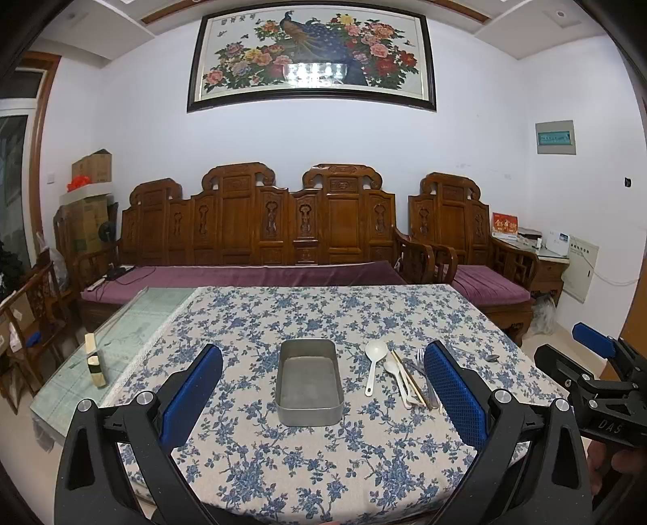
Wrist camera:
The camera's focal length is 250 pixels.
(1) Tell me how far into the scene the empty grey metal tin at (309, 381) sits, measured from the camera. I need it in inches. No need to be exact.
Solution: 20 inches
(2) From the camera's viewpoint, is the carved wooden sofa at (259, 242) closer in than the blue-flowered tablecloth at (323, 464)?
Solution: no
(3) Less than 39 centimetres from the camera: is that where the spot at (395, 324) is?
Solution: no
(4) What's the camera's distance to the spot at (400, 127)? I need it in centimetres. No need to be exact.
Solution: 145 centimetres
